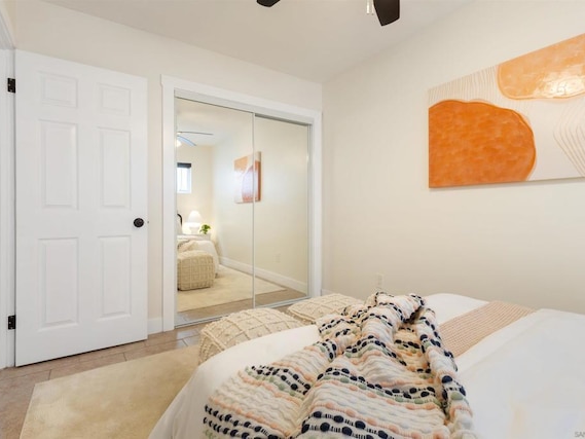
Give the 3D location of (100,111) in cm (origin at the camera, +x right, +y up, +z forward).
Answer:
(-142, 80, 229)

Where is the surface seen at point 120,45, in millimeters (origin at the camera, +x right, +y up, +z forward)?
(-1372, 1389, 2479)

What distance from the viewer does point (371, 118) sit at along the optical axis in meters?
2.96

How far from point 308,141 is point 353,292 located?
1.78 m

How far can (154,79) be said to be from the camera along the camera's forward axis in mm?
2611

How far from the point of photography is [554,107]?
5.74ft

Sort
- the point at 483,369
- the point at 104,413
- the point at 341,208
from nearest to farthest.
the point at 483,369 < the point at 104,413 < the point at 341,208

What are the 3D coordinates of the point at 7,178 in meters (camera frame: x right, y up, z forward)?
(-1.86, 0.27, 2.04)

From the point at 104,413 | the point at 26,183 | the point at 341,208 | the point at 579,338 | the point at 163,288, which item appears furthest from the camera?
the point at 341,208

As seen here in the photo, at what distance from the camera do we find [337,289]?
3.41m

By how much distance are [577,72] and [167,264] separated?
307cm

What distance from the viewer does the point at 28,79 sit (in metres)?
2.06

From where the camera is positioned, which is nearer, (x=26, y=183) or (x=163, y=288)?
(x=26, y=183)

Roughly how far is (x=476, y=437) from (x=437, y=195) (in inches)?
83.7

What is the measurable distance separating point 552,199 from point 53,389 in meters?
3.07

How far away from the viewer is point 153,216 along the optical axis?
8.55 ft

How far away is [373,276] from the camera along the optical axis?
2.94 meters

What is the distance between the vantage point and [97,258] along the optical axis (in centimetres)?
229

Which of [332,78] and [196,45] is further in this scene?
[332,78]

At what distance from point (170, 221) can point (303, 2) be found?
1990 millimetres

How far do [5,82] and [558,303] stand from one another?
3.71 metres

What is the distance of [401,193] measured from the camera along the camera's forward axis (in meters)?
2.69
